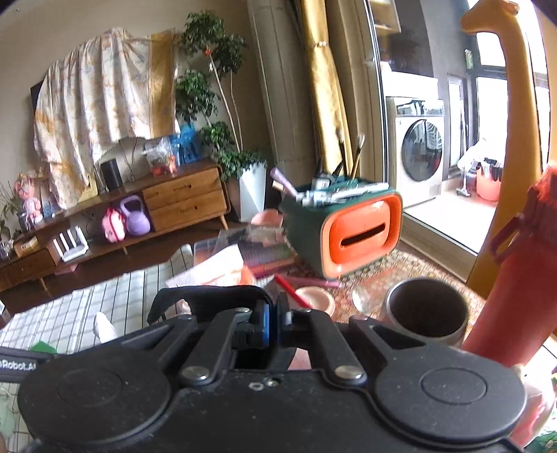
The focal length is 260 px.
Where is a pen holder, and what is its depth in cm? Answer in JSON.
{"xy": [337, 239], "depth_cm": 38.2}
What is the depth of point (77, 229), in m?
1.42
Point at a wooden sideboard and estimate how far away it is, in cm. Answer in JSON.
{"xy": [192, 195], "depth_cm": 149.6}
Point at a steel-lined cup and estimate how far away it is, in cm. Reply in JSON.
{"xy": [428, 308], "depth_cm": 22.1}
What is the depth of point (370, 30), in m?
0.99
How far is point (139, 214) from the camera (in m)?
1.44
